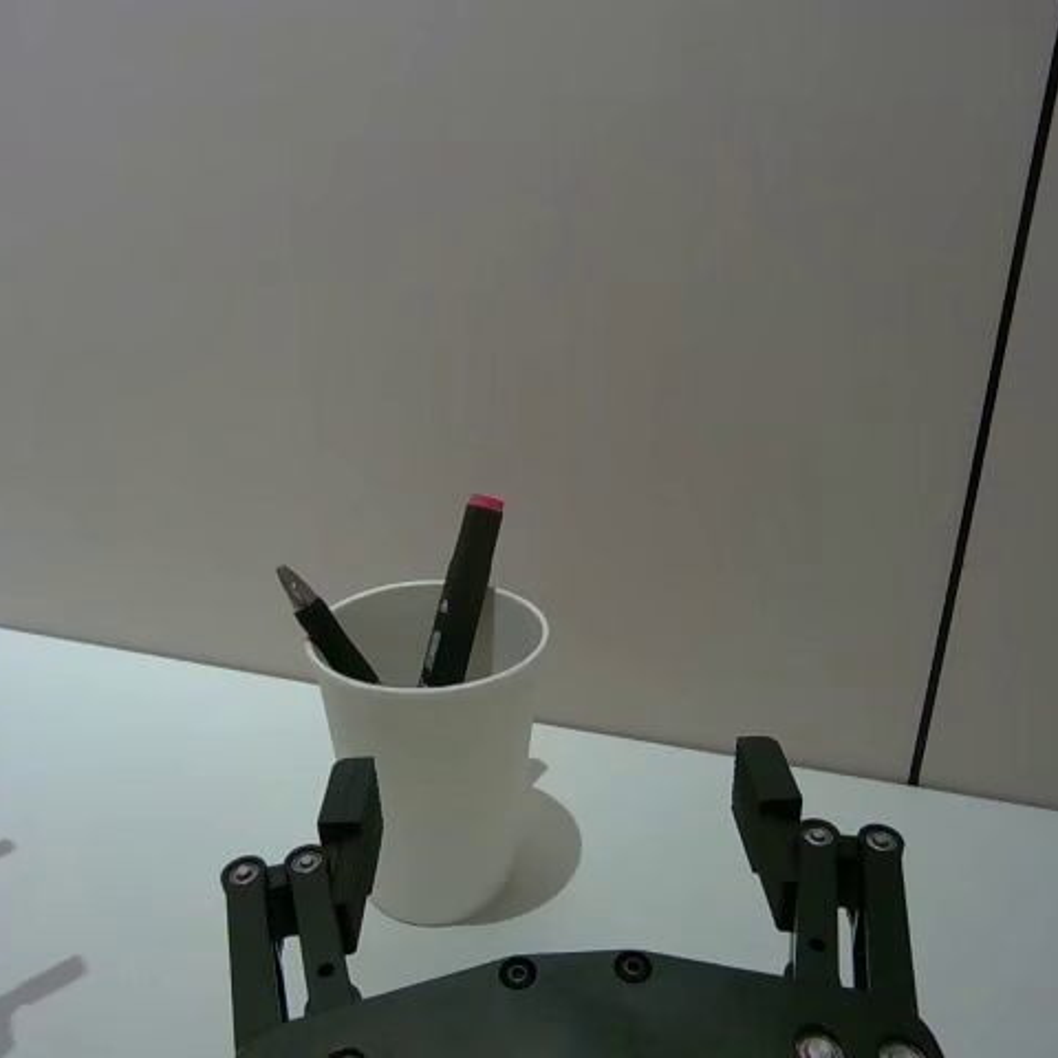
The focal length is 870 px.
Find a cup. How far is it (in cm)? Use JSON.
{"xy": [448, 748], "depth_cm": 28.9}
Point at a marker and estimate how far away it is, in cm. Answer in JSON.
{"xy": [468, 571], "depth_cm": 34.4}
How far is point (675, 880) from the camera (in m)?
0.36
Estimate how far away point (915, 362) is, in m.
0.35
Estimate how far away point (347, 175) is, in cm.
38.5
